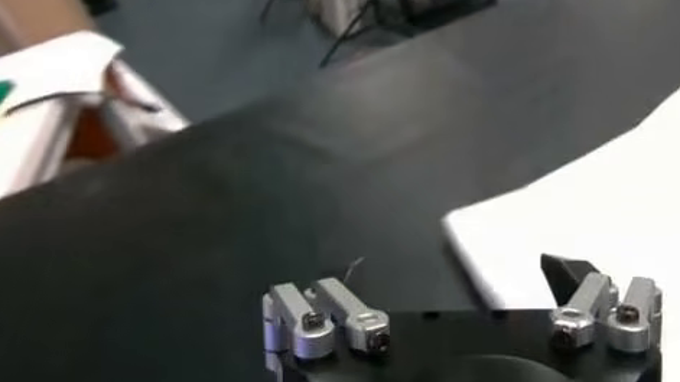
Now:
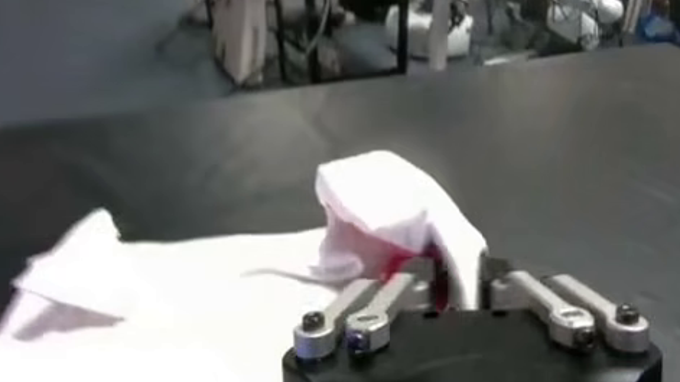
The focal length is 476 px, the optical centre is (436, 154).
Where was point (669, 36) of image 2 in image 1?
out of view
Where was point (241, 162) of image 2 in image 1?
[410, 107]
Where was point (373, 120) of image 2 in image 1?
[509, 46]
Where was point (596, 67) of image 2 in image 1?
out of view
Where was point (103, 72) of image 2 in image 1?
[225, 52]
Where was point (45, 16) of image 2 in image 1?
[165, 12]
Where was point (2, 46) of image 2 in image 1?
[144, 48]
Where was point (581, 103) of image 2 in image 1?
out of view
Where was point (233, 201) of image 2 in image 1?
[416, 141]
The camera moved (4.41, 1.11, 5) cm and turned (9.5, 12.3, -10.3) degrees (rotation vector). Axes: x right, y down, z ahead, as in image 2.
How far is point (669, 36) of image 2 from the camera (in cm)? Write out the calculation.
Same point in image 1: out of view, so can't triangulate
Depth by eye ≈ 365.9 cm
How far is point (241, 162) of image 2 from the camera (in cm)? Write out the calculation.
Same point in image 1: (410, 107)
Lens distortion: small
Without the rotation = (410, 107) rotated by (-9.5, -12.3, 10.3) degrees = (307, 172)
Shift in x = 307 - 241 = 66 px
Pixels from centre = 307 - 436 = -129 px
Depth = (focal length · move right - pixels from centre · move ahead) / shift = (476 · 4.41 - (-129) · 5) / 66 = (2099.16 - (-645)) / 66 = 2744.16 / 66 = 41.6 cm
